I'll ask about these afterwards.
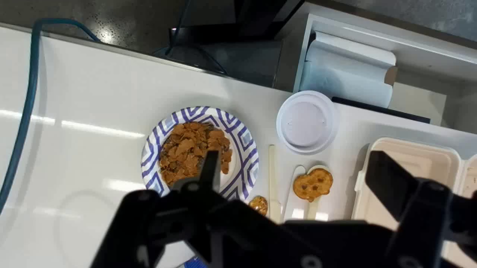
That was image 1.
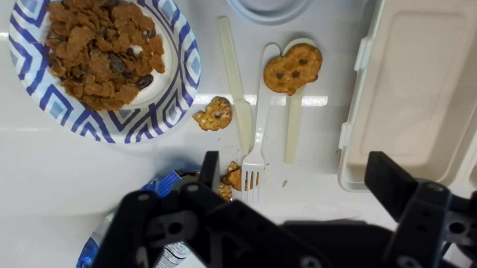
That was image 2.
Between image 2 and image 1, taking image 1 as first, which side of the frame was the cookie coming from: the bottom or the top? The bottom
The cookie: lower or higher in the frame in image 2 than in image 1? Higher
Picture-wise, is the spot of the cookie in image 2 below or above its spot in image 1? Above
